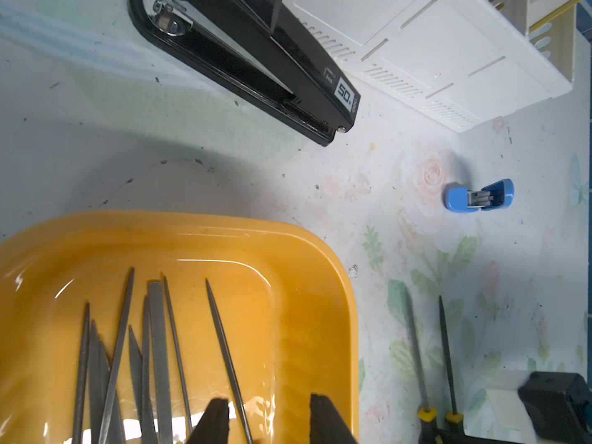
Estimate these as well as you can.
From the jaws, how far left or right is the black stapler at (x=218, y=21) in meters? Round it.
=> Left: 0.03 metres
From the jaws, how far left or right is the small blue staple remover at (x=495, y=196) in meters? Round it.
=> Right: 0.23 metres
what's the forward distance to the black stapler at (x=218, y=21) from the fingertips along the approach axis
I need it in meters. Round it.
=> 0.11 metres
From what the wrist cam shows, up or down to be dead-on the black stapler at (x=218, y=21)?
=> Up
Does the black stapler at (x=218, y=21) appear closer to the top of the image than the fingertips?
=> Yes
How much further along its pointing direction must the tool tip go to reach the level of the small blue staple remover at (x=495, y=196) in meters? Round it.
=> 0.21 metres
